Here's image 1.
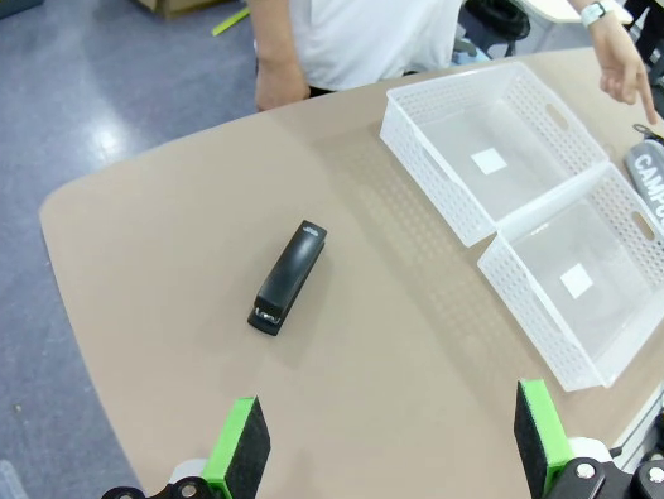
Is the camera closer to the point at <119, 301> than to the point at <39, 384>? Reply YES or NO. YES
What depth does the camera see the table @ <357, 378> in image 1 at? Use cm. roughly 44.0 centimetres
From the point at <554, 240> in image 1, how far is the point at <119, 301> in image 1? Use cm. roughly 54.9 centimetres
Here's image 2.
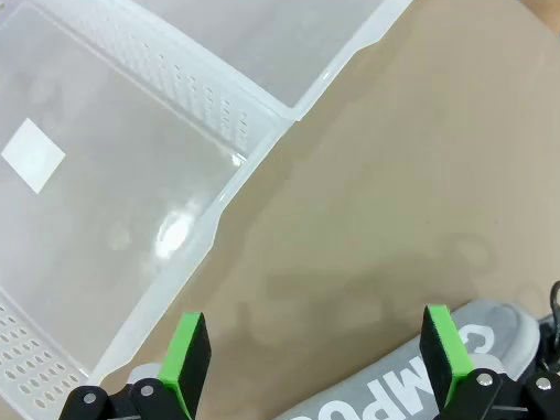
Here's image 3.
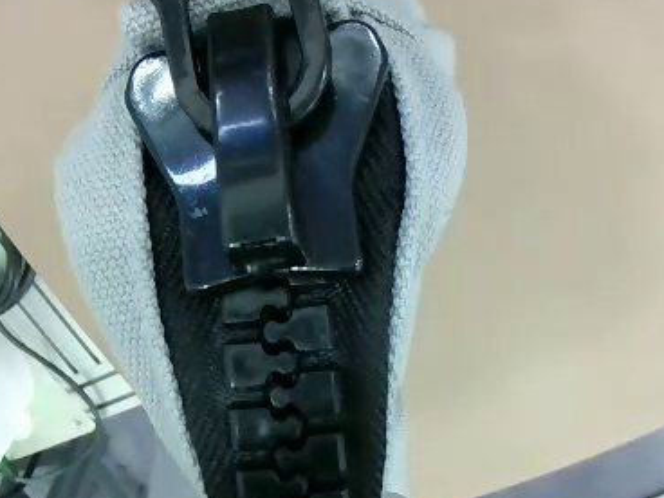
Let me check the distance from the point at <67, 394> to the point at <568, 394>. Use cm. roughly 45.9 centimetres
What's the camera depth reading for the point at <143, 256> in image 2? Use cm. roughly 25.4 centimetres
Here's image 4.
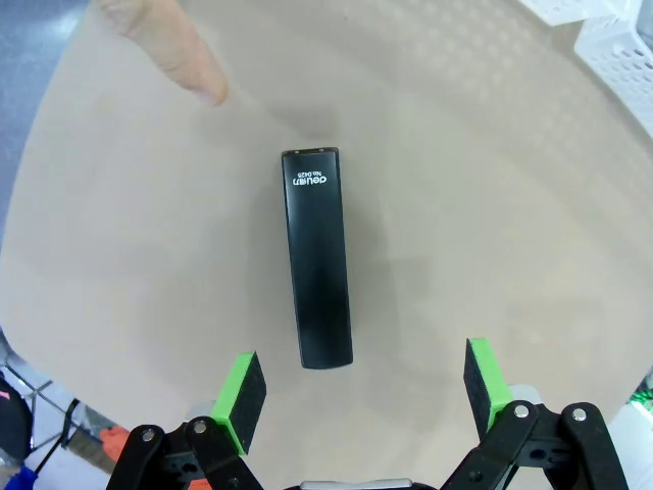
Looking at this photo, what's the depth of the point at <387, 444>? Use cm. roughly 27.1 centimetres
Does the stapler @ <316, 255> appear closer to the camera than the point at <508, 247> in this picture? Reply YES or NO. YES
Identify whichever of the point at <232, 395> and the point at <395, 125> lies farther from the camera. the point at <395, 125>
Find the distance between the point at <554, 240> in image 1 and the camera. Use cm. roughly 58.3 centimetres
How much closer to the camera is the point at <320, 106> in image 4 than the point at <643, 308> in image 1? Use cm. 35.0 centimetres
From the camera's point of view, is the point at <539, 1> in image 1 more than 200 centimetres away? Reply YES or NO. NO
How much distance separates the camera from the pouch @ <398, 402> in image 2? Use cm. roughly 22.0 centimetres
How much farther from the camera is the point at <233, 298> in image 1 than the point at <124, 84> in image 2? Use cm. 18.5 centimetres
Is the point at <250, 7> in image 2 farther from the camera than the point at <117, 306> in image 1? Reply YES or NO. NO
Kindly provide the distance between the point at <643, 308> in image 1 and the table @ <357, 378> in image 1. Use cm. roughly 44.3 centimetres
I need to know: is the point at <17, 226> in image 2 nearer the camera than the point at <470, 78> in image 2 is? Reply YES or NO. YES
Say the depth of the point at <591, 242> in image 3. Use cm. roughly 36.9 centimetres
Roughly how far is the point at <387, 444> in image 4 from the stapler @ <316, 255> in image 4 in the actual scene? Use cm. roughly 18.8 centimetres
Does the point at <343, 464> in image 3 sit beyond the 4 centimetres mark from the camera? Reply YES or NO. YES
